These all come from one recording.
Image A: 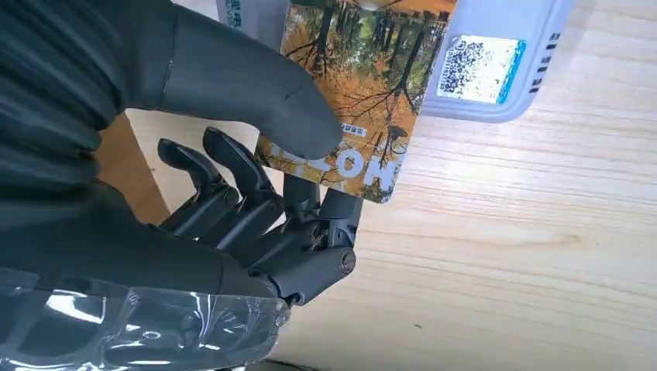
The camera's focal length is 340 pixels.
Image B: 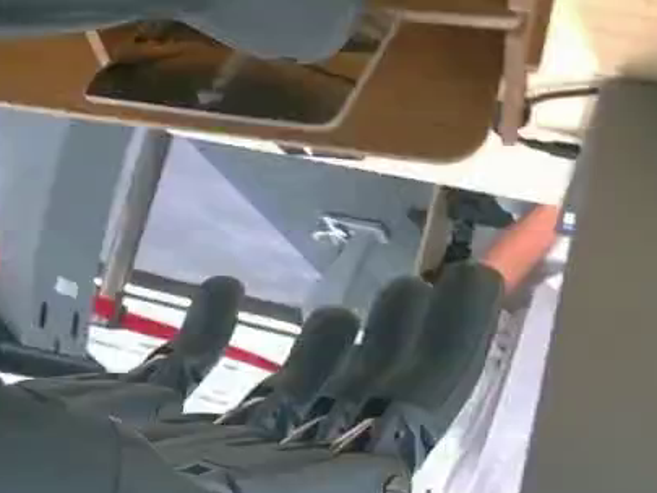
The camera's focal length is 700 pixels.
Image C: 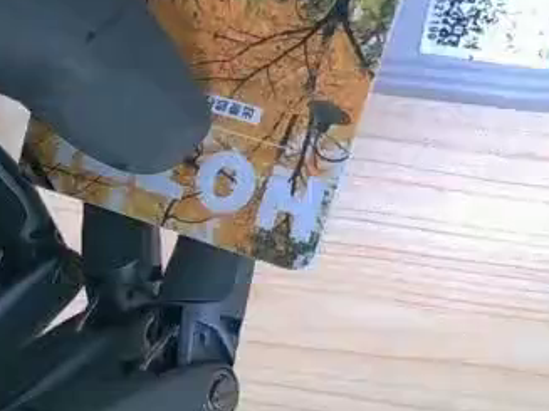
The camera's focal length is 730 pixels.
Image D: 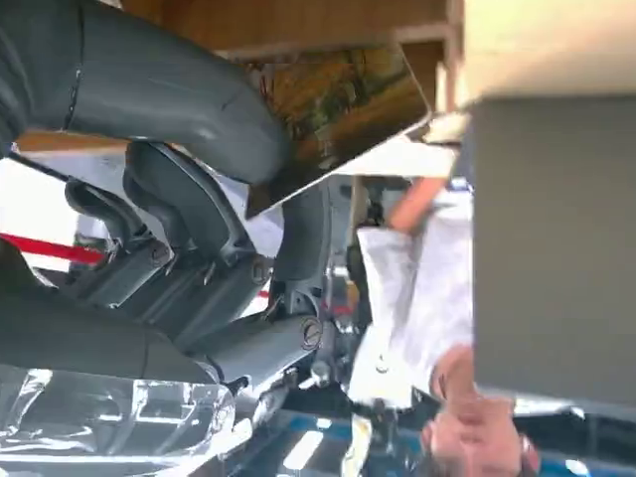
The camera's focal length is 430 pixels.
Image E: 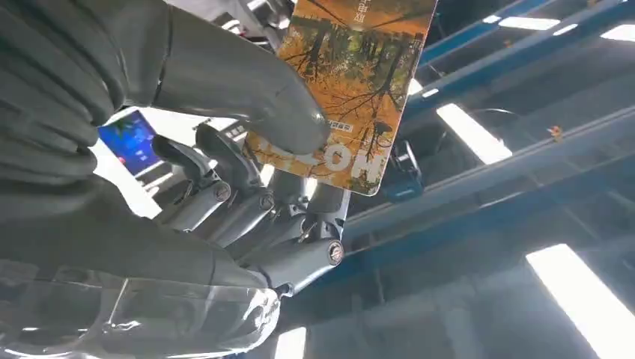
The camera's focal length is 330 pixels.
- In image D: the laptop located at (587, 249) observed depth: 30.7 cm
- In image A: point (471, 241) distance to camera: 22.0 cm
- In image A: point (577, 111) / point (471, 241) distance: 9.7 cm
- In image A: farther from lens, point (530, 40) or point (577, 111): Point (577, 111)
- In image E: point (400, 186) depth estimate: 244.6 cm
